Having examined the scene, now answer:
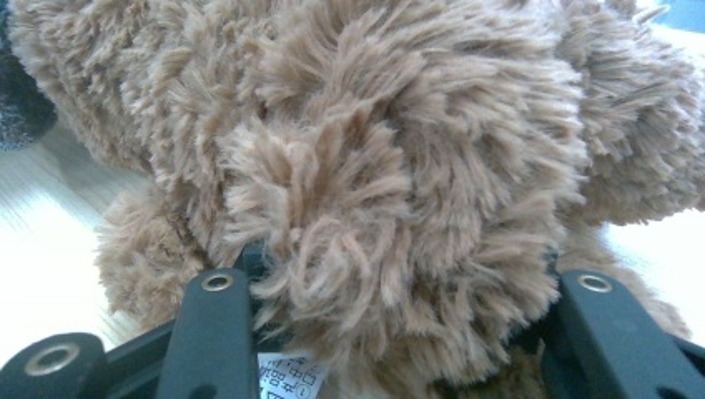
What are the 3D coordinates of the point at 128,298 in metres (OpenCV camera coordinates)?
(-0.064, 0.028, 0.103)

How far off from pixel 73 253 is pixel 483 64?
0.189 meters

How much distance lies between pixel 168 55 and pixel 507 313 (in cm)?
10.2

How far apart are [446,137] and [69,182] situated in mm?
225

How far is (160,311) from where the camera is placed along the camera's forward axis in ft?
0.325

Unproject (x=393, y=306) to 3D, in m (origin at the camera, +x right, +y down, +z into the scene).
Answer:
(0.008, 0.020, 0.069)

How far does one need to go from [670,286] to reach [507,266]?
129 mm

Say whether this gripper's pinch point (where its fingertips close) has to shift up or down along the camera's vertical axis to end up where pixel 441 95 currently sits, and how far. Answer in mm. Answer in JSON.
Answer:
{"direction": "up", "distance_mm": 27}

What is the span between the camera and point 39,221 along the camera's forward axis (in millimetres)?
182

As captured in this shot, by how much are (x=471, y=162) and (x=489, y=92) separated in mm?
14

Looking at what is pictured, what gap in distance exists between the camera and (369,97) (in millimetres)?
73

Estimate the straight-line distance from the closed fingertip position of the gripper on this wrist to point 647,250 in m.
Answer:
0.133

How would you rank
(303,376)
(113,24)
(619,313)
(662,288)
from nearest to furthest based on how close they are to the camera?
(619,313), (303,376), (113,24), (662,288)

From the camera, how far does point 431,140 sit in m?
0.071

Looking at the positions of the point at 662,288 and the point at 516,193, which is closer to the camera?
the point at 516,193

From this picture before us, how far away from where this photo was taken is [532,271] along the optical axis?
6.8 centimetres

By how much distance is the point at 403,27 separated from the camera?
73mm

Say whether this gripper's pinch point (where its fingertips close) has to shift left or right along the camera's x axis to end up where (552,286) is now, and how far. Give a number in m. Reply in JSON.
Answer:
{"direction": "right", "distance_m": 0.029}

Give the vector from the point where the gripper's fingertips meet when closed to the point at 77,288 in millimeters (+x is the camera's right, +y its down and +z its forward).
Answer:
(-125, 31, 39)

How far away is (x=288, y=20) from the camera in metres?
0.080

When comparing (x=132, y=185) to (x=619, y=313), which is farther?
(x=132, y=185)

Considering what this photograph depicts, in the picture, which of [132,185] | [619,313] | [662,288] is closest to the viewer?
[619,313]

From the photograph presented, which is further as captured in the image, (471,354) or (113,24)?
(113,24)

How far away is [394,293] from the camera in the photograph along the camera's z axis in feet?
0.223

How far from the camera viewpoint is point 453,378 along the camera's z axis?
0.229 ft

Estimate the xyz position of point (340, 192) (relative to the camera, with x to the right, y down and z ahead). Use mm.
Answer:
(-2, -1, 74)
